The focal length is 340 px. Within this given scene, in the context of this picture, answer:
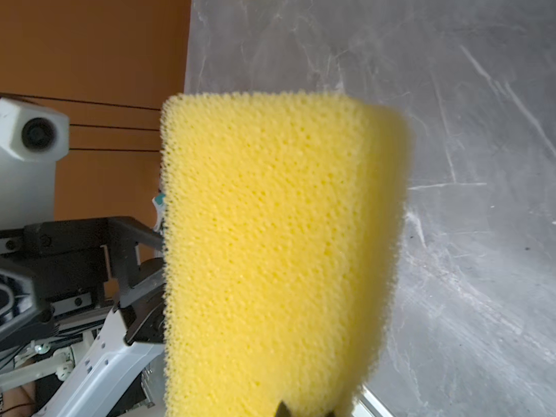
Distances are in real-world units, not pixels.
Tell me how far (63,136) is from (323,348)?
0.775 ft

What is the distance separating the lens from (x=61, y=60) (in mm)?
537

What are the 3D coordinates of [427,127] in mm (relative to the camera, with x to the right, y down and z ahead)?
(114, -57, 254)

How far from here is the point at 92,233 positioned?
26.9 cm

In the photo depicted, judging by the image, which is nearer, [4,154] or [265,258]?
[265,258]

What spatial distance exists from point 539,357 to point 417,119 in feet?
0.57

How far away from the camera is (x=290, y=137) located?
80 mm

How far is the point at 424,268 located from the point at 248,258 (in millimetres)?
215

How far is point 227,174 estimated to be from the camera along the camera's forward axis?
0.303ft

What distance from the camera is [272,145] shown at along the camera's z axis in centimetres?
8.3

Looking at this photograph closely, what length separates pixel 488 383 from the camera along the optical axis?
229 mm

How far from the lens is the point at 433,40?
247mm

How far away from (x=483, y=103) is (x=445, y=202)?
0.07m

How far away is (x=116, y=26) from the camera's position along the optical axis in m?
0.56

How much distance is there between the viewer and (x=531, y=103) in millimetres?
200

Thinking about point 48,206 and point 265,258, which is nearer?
point 265,258

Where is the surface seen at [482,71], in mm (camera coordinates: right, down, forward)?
(137, -85, 221)

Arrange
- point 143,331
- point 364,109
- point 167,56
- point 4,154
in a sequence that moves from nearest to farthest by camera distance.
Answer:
point 364,109
point 4,154
point 143,331
point 167,56

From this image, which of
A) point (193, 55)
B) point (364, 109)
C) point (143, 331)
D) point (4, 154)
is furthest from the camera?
point (193, 55)

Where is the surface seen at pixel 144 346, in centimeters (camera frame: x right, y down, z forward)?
(-14.5, 14.4, 38.8)

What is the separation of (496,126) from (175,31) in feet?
1.80

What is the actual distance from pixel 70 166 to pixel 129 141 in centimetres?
10.0

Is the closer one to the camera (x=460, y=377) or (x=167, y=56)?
(x=460, y=377)
